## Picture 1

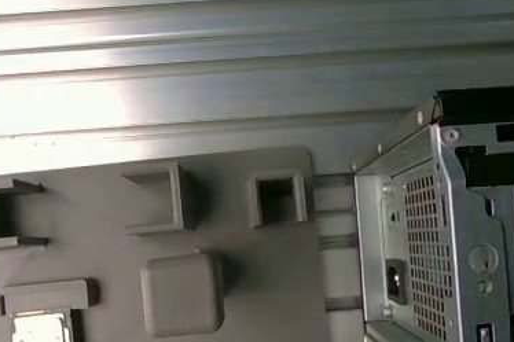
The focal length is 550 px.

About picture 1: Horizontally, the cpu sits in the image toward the left.
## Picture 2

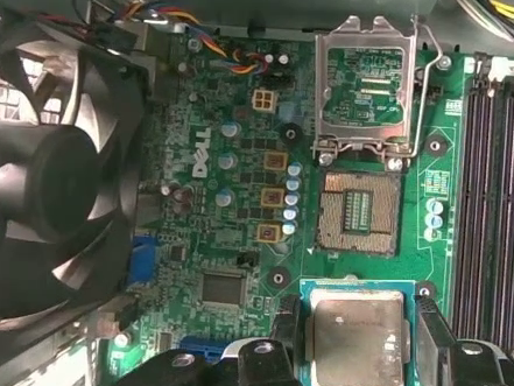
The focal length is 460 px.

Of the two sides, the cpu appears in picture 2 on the right.
